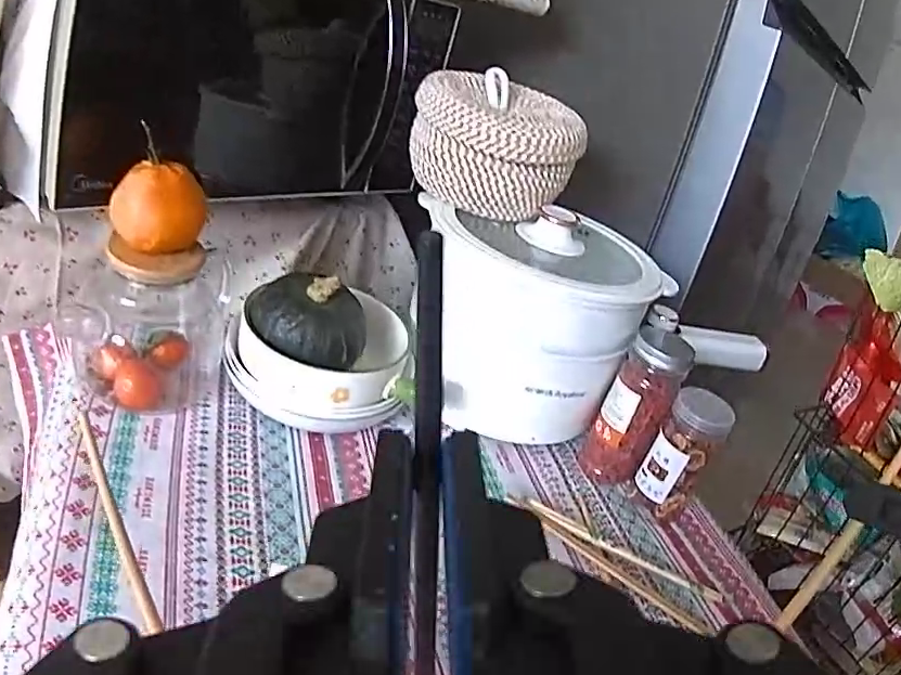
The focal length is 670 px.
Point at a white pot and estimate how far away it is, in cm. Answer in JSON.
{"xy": [548, 302], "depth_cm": 54.0}
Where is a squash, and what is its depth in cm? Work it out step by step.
Location: (300, 312)
Edges: (244, 309), (366, 328)
Apparent span = √((366 - 244)² + (328 - 309)²) = 123 px
Physical span ≈ 10.5 cm
Distance = focal length × physical span / apparent span = 670 × 10.5 / 123 = 57.2 cm
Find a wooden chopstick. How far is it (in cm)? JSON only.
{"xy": [590, 537], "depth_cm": 51.6}
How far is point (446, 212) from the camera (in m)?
0.611
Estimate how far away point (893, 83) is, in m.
2.263
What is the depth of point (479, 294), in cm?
56.2
